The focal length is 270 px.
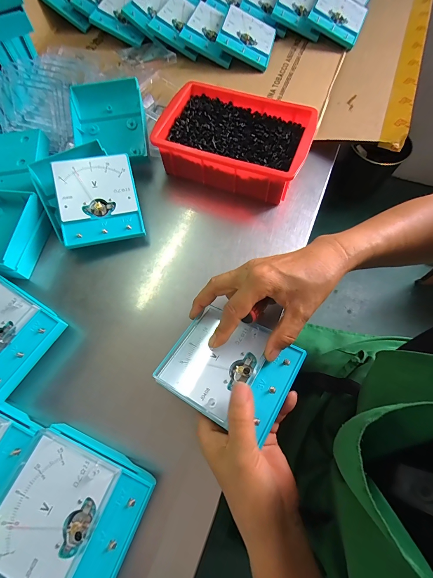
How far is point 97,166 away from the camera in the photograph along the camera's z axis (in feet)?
1.155

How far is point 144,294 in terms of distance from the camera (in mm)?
340

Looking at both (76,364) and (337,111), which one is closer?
(76,364)

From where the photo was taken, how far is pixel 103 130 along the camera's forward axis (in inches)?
16.07

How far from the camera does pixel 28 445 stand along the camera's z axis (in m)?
0.246

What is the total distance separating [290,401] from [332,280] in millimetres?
116

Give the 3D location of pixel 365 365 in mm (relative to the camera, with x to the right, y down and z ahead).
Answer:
(201, 102, 367)

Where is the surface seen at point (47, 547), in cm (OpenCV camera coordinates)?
(-13.5, 20.5, 21.7)

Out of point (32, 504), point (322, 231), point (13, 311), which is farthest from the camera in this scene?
point (322, 231)

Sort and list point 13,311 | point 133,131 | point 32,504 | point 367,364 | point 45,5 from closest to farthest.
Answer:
point 32,504 → point 13,311 → point 367,364 → point 133,131 → point 45,5

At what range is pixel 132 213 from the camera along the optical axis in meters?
0.353

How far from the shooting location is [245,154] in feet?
1.278

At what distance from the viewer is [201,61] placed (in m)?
0.501

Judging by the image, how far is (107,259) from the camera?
365 mm

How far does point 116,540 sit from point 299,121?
1.689 feet

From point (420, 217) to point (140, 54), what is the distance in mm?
573

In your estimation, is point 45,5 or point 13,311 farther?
point 45,5

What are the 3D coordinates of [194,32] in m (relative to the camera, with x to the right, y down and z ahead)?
(-0.039, -0.448, 0.476)

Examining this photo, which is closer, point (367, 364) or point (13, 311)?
point (13, 311)

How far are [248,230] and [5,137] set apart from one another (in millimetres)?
389

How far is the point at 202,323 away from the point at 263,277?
0.094 metres

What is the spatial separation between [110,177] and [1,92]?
263 millimetres

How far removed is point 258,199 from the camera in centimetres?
38.6
